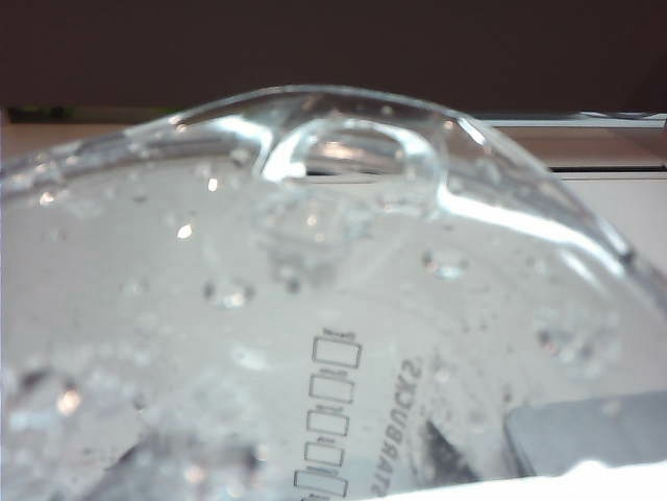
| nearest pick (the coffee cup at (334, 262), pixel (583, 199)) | coffee cup at (334, 262) |
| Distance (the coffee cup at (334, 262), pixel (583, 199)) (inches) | 10.3 |
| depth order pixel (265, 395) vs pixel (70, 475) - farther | pixel (265, 395) |
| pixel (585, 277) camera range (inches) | 13.0 |
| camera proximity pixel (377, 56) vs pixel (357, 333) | pixel (357, 333) |
